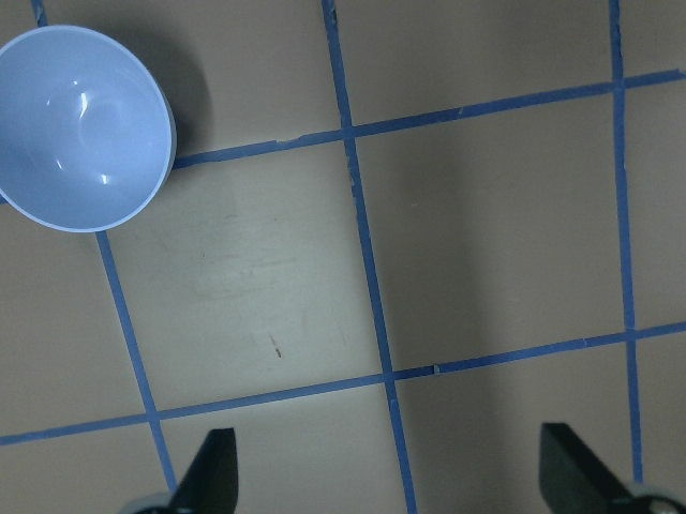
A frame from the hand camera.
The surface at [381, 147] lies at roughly 0.444 meters from the camera.
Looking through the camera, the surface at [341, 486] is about 0.521 meters away.
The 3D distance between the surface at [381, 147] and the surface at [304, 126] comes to 0.070 meters.
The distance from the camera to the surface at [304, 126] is 0.440 meters.
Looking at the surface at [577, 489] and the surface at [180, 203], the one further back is the surface at [180, 203].
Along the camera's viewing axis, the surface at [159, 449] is 0.509 meters out.
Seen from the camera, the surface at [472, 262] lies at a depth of 0.469 meters.
